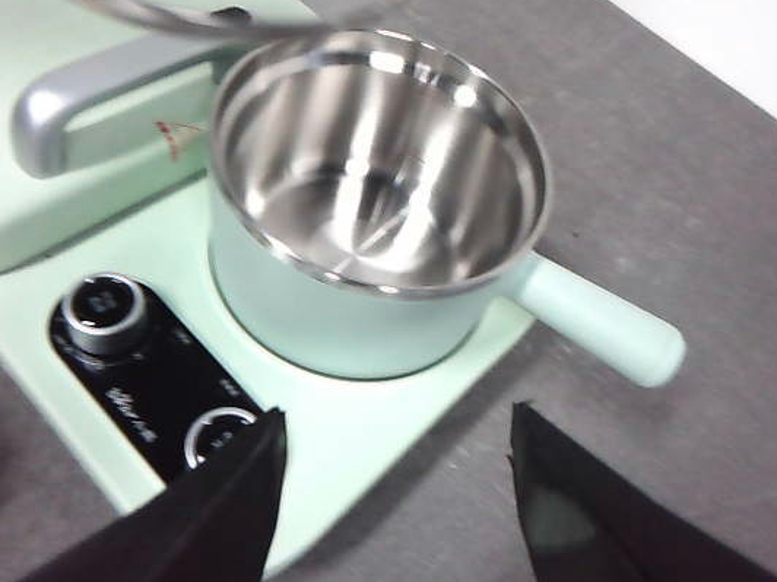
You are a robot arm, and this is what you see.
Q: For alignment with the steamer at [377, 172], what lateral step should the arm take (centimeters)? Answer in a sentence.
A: Seen from the wrist camera, the steamer at [377, 172] is offset from the fingertips by 1.1 cm to the left.
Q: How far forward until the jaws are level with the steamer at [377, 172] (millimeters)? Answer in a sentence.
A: Depth-wise, along the approach, the steamer at [377, 172] lies in front of the fingers by 260 mm.
